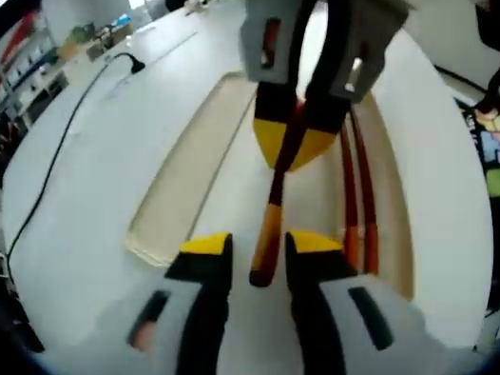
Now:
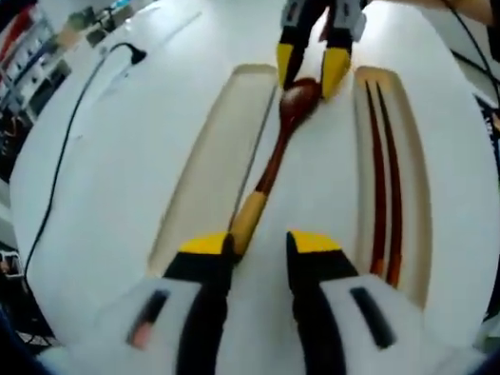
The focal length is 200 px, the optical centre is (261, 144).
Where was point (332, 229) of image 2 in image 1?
[299, 214]
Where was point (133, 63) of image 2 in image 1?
[133, 72]
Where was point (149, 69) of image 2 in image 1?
[146, 79]
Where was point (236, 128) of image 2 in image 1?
[217, 128]
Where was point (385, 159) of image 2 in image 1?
[353, 153]
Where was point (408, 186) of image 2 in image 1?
[377, 176]
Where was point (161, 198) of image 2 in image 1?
[146, 185]
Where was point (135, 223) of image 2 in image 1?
[120, 207]
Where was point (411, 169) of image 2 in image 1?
[380, 162]
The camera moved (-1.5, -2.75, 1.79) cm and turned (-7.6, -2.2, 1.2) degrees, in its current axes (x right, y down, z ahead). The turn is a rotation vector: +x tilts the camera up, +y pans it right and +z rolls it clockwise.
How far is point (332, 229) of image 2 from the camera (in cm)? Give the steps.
In image 1: (299, 214)
Lens distortion: too large to triangulate
Estimated depth ~ 12.2 cm
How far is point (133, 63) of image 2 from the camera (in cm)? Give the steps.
In image 1: (133, 72)
Lens distortion: too large to triangulate
Estimated depth ~ 30.5 cm
